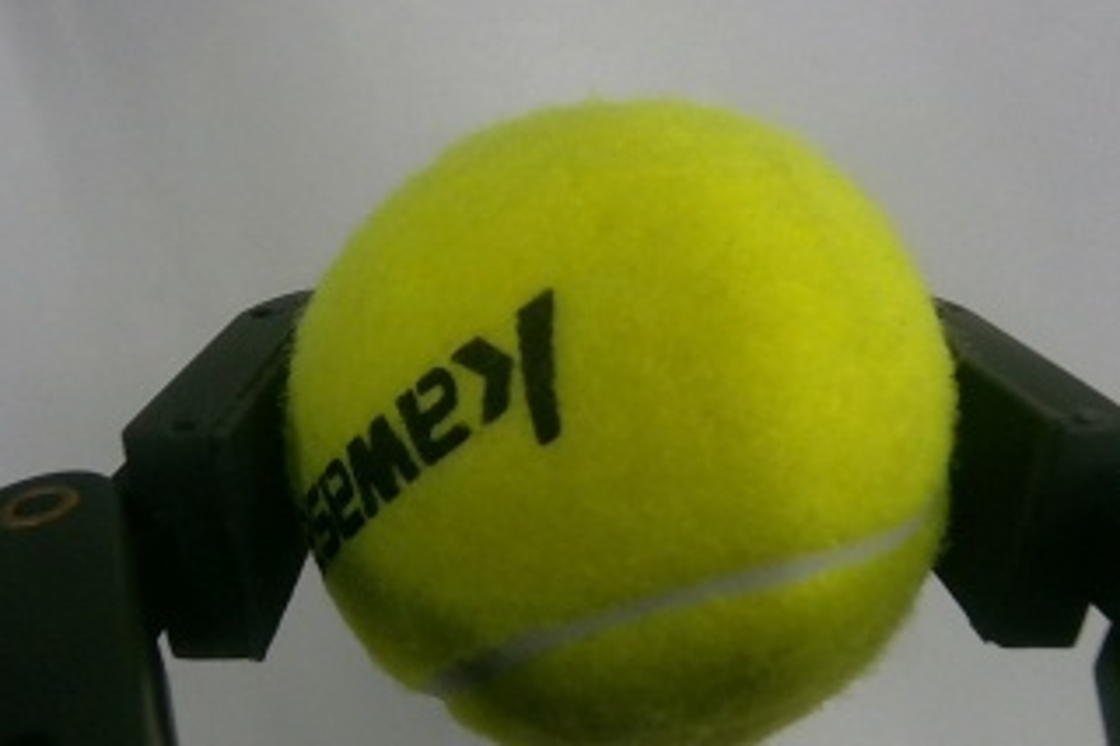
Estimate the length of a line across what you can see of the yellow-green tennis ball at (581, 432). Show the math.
Physical span: about 6.4 cm
Edge pixels: (292, 432), (950, 432)
Span in the image = 950 - 292 = 658 px
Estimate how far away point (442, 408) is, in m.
0.065
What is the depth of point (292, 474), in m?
0.082
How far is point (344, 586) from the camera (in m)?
0.075
